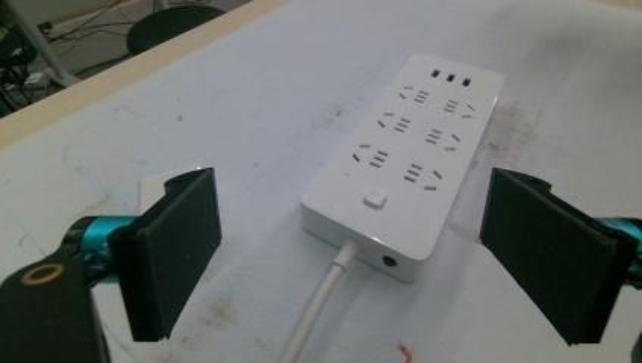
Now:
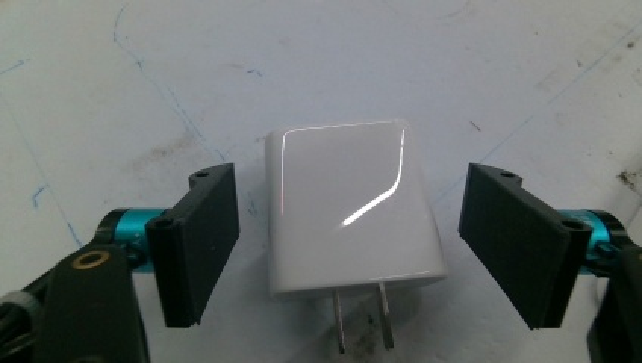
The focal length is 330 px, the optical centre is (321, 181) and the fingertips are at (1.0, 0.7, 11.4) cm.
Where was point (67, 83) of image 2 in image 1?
[36, 186]
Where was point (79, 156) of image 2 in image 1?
[45, 218]
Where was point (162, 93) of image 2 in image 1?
[92, 180]
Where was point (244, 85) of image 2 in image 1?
[137, 169]
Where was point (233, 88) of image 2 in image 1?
[131, 171]
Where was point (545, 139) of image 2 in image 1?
[290, 164]
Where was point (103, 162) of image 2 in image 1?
[59, 218]
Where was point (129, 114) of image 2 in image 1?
[73, 193]
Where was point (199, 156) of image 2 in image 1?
[112, 205]
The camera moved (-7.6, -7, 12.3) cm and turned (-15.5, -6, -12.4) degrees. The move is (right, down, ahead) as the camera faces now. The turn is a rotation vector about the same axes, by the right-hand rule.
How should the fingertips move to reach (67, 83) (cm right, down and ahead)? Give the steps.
Match in image 1: (36, 186)
Lens distortion: small
With the camera's turn undone = (36, 186) rotated by (15.5, 6, 12.4) degrees = (92, 41)
Shift in y = 41 - 83 = -42 px
Pixels from centre = 41 - 181 = -140 px
Depth = (focal length * move down - pixels from centre * move ahead) / shift = (330 * (-7) - (-140) * 12.3) / (-42) = (-2310 - (-1722)) / (-42) = -588 / (-42) = 14.0 cm
Right of the camera = (x - centre x) * depth / focal length = (67 - 321) * 14.0 / 330 = -10.8 cm
Down from the camera = (y - centre y) * depth / focal length = (83 - 181) * 14.0 / 330 = -4.2 cm
From the fingertips = (right, down, depth) - fingertips = (-10.8, -4.2, 14.0) - (1.0, 0.7, 11.4) = (-11.8, -4.9, 2.6) cm
Between the fingers? no
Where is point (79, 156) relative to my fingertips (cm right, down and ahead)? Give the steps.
Match in image 1: (45, 218)
Lens distortion: small
With the camera's turn undone = (45, 218) rotated by (15.5, 6, 12.4) degrees = (100, 75)
Shift in y = 75 - 156 = -81 px
Pixels from centre = 75 - 181 = -106 px
Depth = (focal length * move down - pixels from centre * move ahead) / shift = (330 * (-7) - (-106) * 12.3) / (-81) = (-2310 - (-1303.8)) / (-81) = -1006.2 / (-81) = 12.4 cm
Right of the camera = (x - centre x) * depth / focal length = (79 - 321) * 12.4 / 330 = -9.1 cm
Down from the camera = (y - centre y) * depth / focal length = (156 - 181) * 12.4 / 330 = -0.9 cm
From the fingertips = (right, down, depth) - fingertips = (-9.1, -0.9, 12.4) - (1.0, 0.7, 11.4) = (-10.1, -1.6, 1.0) cm
Between the fingers? no
